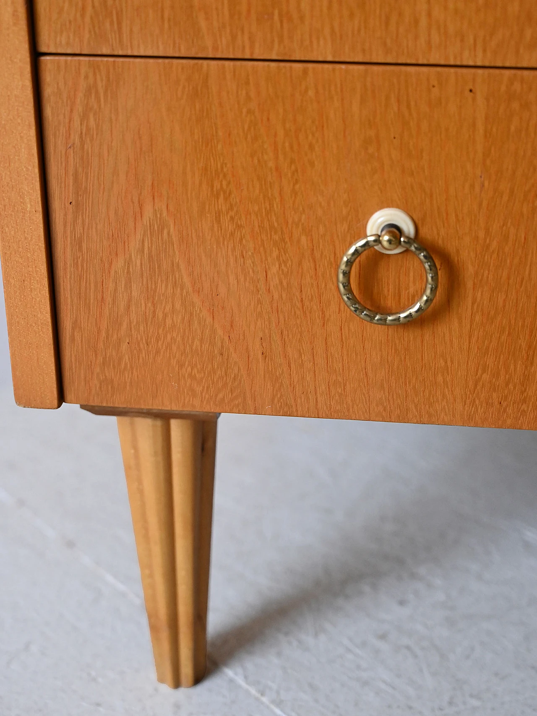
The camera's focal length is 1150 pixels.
The spot at pixel [252, 155] lies at roughly 513 mm from the camera.
The distance from the camera to the tapered wooden leg @ [173, 535] is 673 mm.
Judging by eye, the round brass ring @ [394, 316] is 523 mm from the camera.
Out of the spot at pixel [66, 542] and the spot at pixel [333, 289], closest to the camera is the spot at pixel [333, 289].
Seen from the camera, the spot at pixel [317, 196] lies at a depth of 516 mm.
In the real scene, the round brass ring @ [394, 316] and the tapered wooden leg @ [173, 535] are separated by 223 mm, point to point.
The 3D distance between the spot at pixel [66, 542] and the spot at pixel [333, 289] comes to 421 mm.
